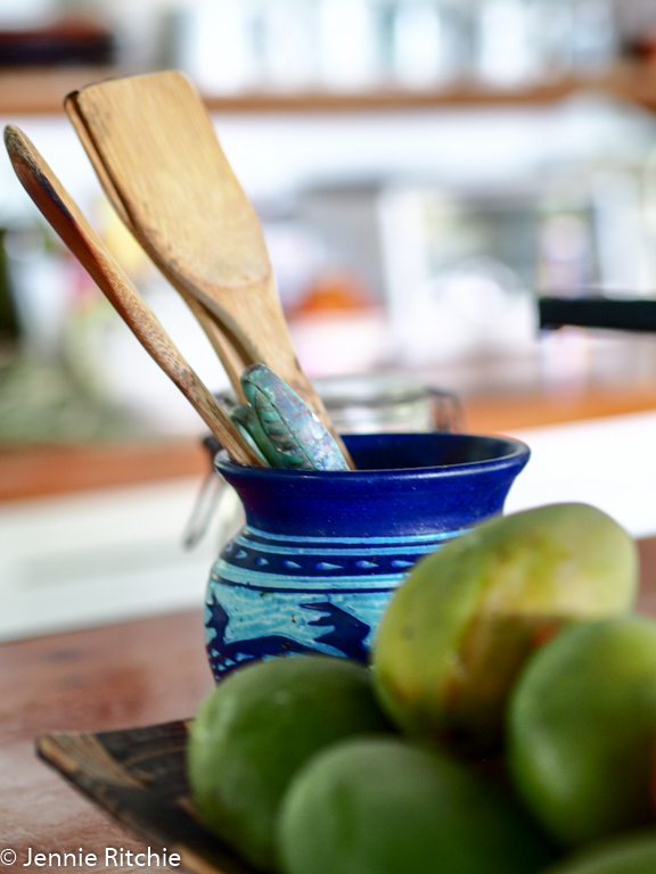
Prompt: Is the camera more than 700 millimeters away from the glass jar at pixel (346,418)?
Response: Yes

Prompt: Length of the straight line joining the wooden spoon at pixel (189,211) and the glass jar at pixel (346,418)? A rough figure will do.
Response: 20 centimeters

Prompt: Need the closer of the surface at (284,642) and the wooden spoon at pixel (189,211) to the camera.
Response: The surface at (284,642)

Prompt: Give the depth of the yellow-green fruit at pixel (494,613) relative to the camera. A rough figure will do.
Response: 54 centimeters

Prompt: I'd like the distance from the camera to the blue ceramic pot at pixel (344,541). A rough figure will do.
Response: 66 centimeters

